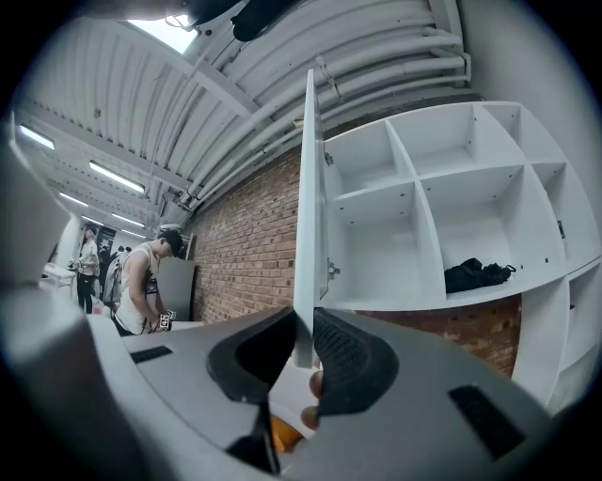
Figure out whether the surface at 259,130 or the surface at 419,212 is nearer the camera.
The surface at 419,212.
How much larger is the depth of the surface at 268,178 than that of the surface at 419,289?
88.9 centimetres.
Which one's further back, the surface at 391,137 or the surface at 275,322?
The surface at 391,137.
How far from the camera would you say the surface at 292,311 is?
10.2 centimetres.
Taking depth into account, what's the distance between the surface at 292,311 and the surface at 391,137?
63.3 centimetres.
